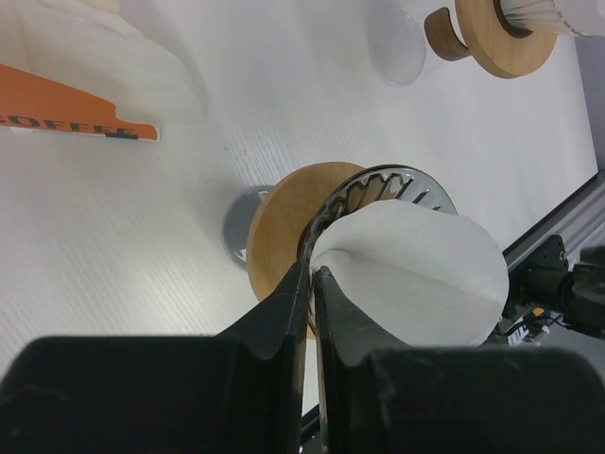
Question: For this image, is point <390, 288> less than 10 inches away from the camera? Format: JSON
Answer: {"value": true}

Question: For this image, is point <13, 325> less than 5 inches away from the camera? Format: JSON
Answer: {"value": false}

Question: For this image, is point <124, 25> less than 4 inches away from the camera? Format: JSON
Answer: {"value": false}

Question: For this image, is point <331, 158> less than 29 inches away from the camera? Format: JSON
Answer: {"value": true}

